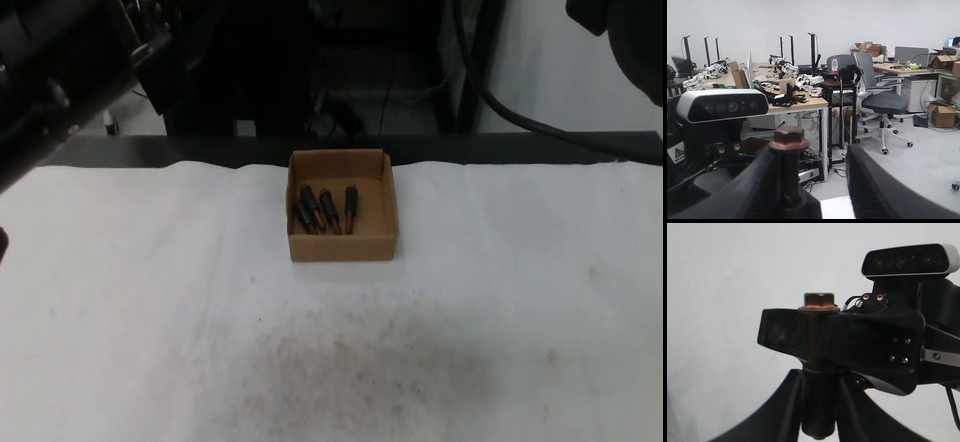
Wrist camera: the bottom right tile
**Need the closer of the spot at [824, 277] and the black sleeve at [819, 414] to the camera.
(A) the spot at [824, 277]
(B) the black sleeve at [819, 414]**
B

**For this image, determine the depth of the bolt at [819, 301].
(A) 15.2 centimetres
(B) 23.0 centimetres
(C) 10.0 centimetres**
C

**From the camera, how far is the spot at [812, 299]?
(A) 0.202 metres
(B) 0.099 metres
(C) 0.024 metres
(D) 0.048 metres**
B

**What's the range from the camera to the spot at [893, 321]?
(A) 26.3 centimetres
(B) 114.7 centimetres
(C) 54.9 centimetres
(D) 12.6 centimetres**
D

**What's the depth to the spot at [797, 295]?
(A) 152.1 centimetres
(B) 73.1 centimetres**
B

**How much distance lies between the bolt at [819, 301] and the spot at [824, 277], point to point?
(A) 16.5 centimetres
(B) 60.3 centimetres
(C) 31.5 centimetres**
B

